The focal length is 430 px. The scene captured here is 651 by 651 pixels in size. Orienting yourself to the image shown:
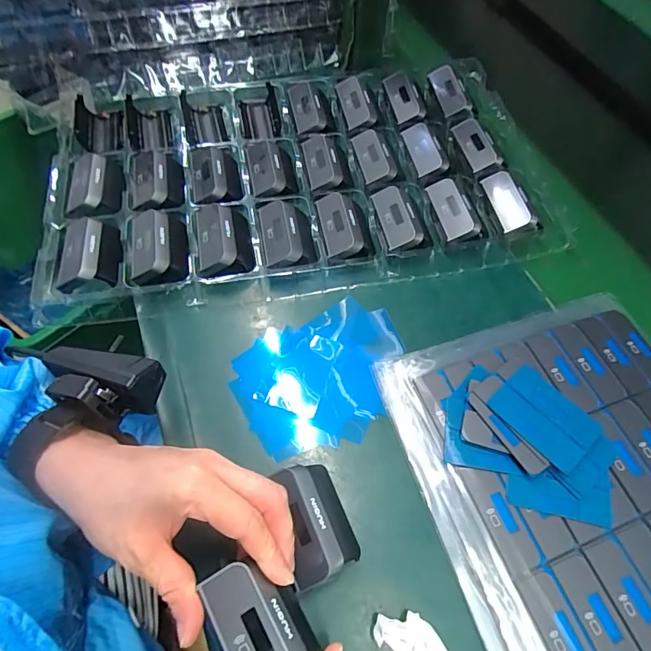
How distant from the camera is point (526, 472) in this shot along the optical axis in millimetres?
291

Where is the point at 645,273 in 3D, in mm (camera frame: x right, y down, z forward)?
(321, -52, 423)

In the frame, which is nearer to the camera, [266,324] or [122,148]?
[266,324]

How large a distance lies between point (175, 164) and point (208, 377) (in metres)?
0.252

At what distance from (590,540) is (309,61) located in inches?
25.97

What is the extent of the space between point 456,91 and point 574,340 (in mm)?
348

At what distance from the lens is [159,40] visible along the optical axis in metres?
0.542

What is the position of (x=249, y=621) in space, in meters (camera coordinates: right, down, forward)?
(-0.039, 0.151, 0.216)

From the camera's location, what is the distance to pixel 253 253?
16.18 inches

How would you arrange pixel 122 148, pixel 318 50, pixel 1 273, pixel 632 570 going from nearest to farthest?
pixel 632 570, pixel 122 148, pixel 318 50, pixel 1 273

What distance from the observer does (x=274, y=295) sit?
1.327 ft

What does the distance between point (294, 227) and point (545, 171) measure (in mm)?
291

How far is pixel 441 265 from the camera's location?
41.8cm

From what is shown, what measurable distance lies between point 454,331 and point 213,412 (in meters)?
0.211

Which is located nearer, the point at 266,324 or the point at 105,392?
the point at 105,392

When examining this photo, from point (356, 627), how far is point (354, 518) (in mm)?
65

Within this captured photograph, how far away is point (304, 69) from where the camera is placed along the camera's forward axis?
60.9 cm

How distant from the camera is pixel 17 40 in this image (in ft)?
1.704

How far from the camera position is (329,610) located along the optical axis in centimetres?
26.7

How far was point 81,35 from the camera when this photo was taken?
1.719 feet

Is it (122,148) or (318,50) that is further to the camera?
(318,50)

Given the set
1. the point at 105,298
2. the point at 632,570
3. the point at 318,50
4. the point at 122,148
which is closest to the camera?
the point at 632,570

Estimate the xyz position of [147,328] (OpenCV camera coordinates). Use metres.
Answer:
(-0.154, 0.003, 0.388)
